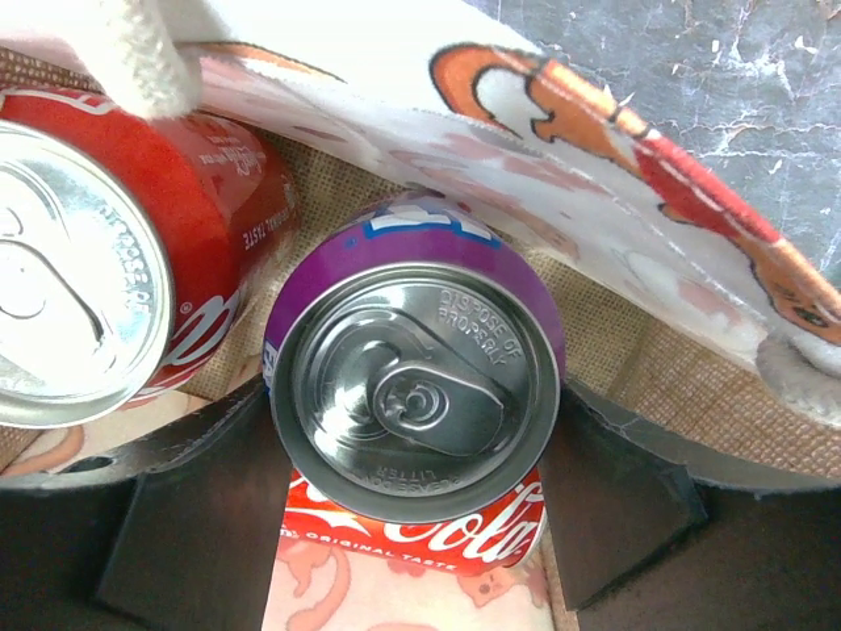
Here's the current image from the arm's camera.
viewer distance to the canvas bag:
6.5 centimeters.
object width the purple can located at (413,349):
6.4 centimeters.
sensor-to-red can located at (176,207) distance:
9.0 centimeters.
